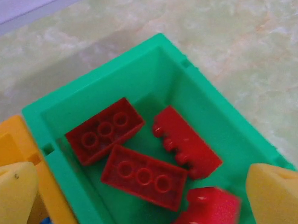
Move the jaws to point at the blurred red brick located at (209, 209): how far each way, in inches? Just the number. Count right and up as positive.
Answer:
[+1.7, -2.8]
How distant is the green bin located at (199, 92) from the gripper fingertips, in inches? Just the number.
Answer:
3.7
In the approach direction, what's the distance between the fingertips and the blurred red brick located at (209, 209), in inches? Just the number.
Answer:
1.0
